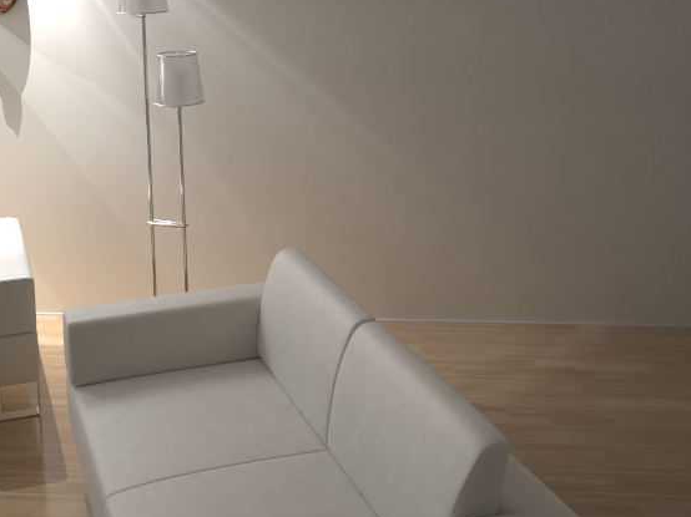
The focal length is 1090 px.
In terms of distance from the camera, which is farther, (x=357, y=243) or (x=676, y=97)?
(x=357, y=243)

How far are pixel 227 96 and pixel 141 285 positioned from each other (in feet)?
3.25

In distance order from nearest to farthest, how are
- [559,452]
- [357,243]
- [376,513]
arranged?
1. [376,513]
2. [559,452]
3. [357,243]

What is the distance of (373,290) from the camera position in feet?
16.7

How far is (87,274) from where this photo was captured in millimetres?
5178

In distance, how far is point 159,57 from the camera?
165 inches

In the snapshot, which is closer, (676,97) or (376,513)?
(376,513)

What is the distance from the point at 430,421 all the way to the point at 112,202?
9.36 ft

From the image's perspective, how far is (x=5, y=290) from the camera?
3.92m

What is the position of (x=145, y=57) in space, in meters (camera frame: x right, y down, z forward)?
(-0.80, -0.79, 4.31)

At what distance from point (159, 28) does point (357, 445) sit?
8.40 feet

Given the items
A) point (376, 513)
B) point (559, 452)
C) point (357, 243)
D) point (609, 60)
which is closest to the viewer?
point (376, 513)

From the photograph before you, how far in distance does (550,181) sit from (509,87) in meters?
0.45

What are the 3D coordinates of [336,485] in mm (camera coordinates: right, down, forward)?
(-27, 558, 2933)

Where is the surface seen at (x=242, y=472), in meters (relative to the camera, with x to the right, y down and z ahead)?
(-0.27, 0.54, 2.99)

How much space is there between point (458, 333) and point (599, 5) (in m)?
1.55

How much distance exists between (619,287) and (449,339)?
79 centimetres

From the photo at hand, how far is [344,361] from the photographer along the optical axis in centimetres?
303

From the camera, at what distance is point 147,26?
4.80 meters

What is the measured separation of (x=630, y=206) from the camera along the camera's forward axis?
487 cm

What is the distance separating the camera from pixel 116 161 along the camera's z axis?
500 centimetres

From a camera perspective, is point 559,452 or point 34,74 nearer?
point 559,452

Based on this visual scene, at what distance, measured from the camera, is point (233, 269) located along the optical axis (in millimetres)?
5111
